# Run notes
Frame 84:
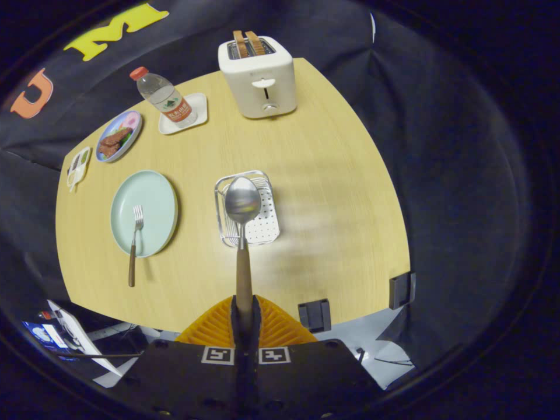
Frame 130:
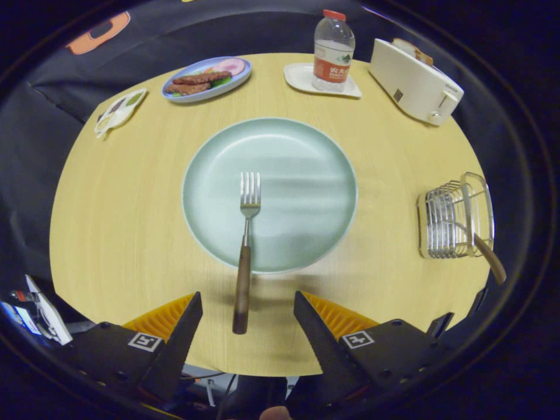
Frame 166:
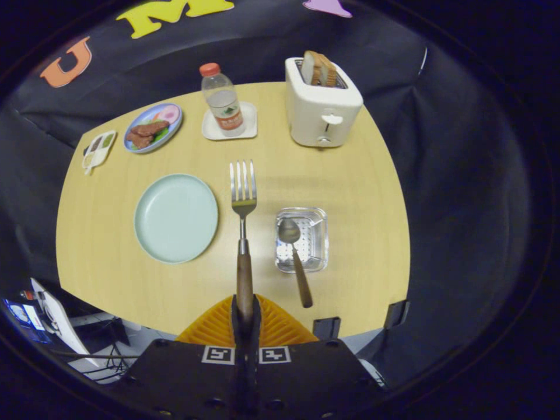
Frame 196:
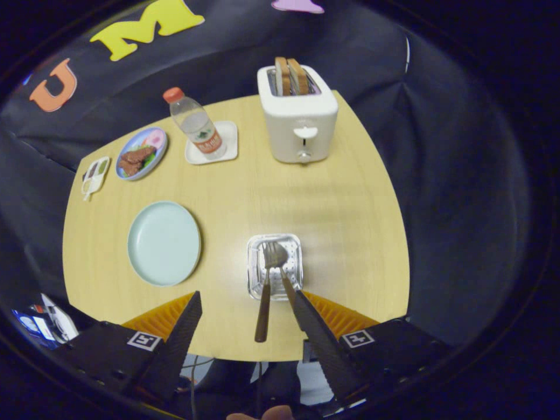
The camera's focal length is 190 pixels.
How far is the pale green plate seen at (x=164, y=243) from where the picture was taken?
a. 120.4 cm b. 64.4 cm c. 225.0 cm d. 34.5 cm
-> d
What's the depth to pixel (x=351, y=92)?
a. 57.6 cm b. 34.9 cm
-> a
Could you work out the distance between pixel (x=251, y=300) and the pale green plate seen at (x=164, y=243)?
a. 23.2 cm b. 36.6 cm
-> a
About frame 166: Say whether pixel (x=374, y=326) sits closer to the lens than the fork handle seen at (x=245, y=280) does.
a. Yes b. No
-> b
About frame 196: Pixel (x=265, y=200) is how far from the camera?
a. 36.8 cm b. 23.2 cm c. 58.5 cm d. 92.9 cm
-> a
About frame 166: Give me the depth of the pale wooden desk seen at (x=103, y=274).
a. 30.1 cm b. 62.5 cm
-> a
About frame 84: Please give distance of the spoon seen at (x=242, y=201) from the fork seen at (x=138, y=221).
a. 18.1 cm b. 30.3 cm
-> b
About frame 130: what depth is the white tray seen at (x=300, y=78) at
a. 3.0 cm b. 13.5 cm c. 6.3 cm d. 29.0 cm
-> d
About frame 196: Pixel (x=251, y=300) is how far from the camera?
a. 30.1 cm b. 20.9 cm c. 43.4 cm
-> a
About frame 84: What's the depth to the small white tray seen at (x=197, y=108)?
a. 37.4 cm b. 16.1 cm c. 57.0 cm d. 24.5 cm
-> a
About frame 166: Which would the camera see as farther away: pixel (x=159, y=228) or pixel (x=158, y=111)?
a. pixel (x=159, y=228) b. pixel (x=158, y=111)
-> b
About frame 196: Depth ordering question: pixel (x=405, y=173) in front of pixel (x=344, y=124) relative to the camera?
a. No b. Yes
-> a
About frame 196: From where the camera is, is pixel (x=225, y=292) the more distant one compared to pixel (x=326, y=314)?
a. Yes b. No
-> a
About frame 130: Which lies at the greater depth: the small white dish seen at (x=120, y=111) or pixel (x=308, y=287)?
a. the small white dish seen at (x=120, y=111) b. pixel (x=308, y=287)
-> a
